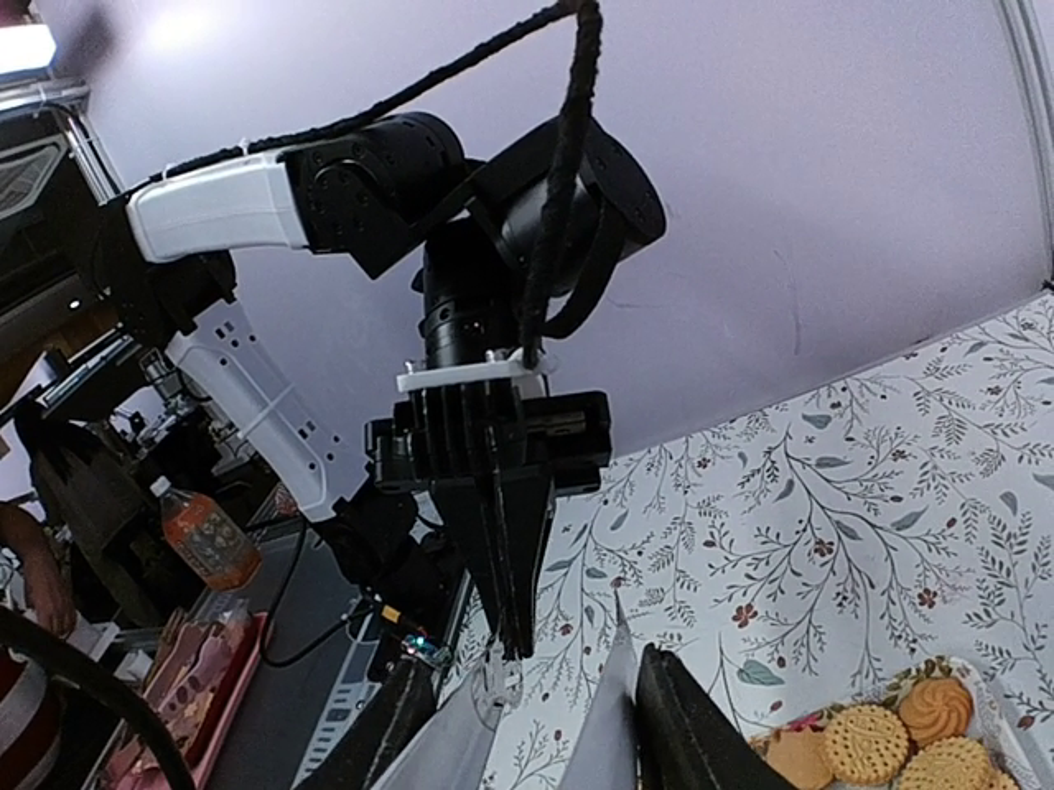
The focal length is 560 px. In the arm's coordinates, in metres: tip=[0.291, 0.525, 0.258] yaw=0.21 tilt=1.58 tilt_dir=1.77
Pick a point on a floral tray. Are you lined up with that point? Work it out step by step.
Floral tray: at (939, 665)
Going straight down, the gripper lands: below the image
Gap right in the image ~ 0.135 m
Gap up in the image ~ 0.078 m
Image right, in the arm's axes = (cos(yaw), sin(yaw)) = (cos(0.21), sin(0.21)) = (0.978, 0.208)
Image up, in the arm's axes = (-sin(yaw), cos(yaw)) = (-0.208, 0.978)
Move = gap right * image right + gap up * image up = 0.135 * (0.978, 0.208) + 0.078 * (-0.208, 0.978) = (0.116, 0.104) m
Goal = tip + move = (0.291, 0.525) + (0.116, 0.104) = (0.407, 0.629) m
Length of the move = sqrt(0.116**2 + 0.104**2) = 0.156 m
Lined up (within 0.02 m)? 0.156 >= 0.02, so no
